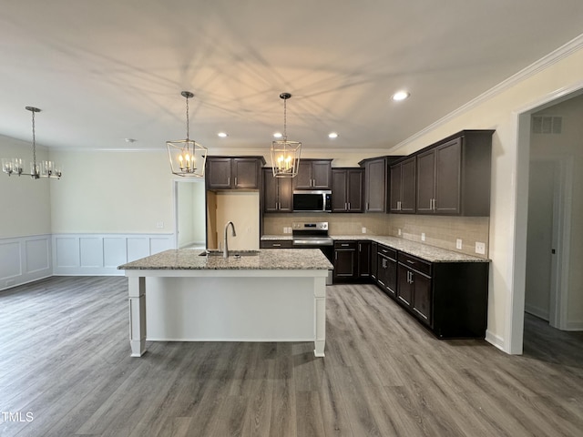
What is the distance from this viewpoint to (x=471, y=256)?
3066 mm

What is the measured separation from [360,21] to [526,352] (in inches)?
139

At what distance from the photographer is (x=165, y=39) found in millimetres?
1924

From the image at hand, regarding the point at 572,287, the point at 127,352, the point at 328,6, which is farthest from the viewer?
the point at 572,287

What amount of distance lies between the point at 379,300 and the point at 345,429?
2636 mm

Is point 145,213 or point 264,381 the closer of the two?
point 264,381

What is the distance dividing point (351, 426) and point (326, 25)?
2.82 meters

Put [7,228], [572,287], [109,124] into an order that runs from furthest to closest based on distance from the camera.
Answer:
[7,228], [109,124], [572,287]

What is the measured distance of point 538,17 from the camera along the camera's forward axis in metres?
1.71

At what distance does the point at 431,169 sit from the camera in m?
3.47

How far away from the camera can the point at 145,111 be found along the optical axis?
11.1ft

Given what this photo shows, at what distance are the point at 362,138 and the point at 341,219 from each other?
5.72ft

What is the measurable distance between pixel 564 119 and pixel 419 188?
1.72 metres

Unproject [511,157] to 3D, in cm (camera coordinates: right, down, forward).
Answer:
(227, -63, 259)

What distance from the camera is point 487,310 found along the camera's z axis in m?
2.89

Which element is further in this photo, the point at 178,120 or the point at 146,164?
the point at 146,164

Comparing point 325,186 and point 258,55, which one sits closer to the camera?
point 258,55

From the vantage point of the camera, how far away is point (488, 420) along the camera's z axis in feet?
5.89

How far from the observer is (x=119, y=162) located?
5.50 m

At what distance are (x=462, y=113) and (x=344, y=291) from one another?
326cm

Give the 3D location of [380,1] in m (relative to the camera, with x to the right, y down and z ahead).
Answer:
(0.56, -1.37, 1.58)

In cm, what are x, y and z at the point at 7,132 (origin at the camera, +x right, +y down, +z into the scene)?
(-499, -151, 441)

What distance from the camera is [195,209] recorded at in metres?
9.15
